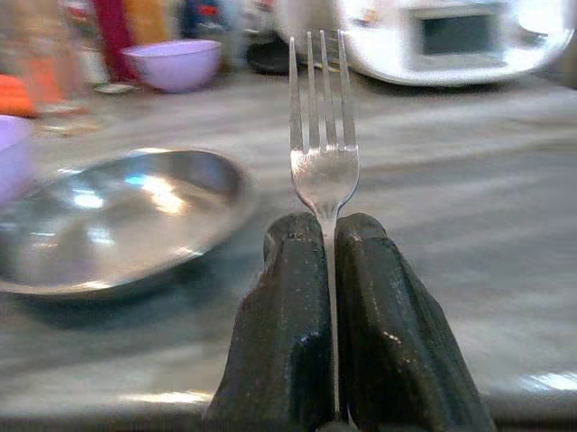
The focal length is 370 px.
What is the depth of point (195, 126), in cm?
42.9
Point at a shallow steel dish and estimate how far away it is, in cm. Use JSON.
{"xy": [113, 224], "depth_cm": 24.3}
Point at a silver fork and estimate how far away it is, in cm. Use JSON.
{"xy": [325, 168], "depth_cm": 12.1}
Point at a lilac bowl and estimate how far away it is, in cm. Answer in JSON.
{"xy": [16, 173], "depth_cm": 22.5}
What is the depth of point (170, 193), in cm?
25.8
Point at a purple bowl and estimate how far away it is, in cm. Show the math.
Position in the image: (177, 67)
Opposite edges: (136, 70), (219, 63)
Size in the image = √((219 − 136)² + (70 − 63)²) = 83 px
Real size ≈ 12.8 cm
Distance from the camera = focal length × real size / size in the image = 370 × 12.8 / 83 = 57.1 cm
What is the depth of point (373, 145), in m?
0.338
